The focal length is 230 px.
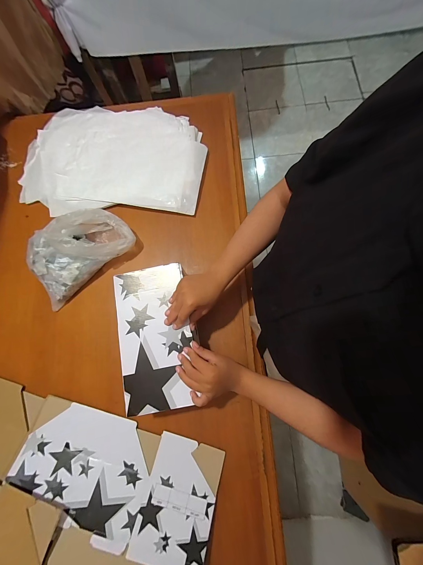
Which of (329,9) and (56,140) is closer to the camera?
(56,140)

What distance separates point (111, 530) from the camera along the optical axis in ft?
1.413

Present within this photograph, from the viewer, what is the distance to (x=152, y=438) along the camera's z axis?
49.9 centimetres

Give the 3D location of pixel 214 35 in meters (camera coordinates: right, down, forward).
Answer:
(0.012, -0.892, 0.817)

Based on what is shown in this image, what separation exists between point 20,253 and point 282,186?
0.702 meters

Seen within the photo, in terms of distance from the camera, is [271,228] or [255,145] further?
[255,145]

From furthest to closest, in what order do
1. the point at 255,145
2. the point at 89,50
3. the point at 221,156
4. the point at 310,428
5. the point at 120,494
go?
the point at 255,145
the point at 89,50
the point at 221,156
the point at 120,494
the point at 310,428

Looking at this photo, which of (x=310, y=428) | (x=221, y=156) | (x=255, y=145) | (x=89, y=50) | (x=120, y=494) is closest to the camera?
(x=310, y=428)

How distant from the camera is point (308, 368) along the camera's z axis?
1.408 ft

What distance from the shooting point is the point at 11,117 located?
2.453 ft

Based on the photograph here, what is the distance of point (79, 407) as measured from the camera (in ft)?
1.695

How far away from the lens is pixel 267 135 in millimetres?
1605

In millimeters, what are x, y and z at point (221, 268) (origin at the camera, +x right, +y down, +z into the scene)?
(18, -26, 427)

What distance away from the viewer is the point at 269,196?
1.328 feet

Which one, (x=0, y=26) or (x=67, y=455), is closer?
(x=67, y=455)

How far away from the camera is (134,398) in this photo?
0.430 metres

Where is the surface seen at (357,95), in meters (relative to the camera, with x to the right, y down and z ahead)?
(1.070, -1.369, 1.653)

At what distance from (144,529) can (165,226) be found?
64.8cm

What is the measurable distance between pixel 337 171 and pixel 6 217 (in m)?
0.847

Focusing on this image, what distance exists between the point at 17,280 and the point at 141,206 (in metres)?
0.389

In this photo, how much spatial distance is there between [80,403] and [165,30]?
46.95 inches

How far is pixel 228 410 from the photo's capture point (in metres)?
0.504

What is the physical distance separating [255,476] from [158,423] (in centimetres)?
23.2
